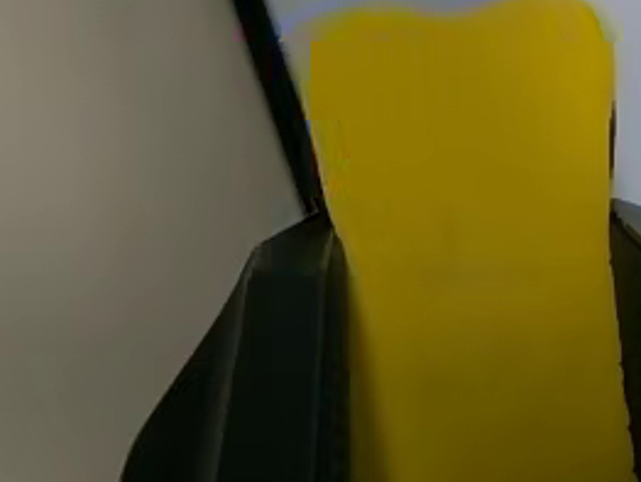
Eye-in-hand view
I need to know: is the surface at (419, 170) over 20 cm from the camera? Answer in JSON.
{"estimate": false}
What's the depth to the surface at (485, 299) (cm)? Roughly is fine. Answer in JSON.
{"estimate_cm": 9}
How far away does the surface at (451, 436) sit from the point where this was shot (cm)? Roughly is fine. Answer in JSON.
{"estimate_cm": 8}
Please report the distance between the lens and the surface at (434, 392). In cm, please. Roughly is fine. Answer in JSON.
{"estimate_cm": 8}
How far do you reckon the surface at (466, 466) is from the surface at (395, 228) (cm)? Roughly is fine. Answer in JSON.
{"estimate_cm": 2}
